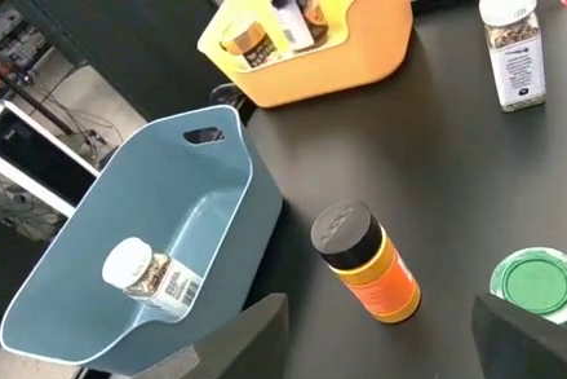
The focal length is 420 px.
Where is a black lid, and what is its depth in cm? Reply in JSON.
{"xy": [346, 234], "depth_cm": 27.3}
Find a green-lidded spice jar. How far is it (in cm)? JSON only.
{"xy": [539, 278], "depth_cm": 20.5}
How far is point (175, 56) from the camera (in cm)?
169.8
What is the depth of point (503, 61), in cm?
37.9
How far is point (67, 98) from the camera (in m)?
4.138
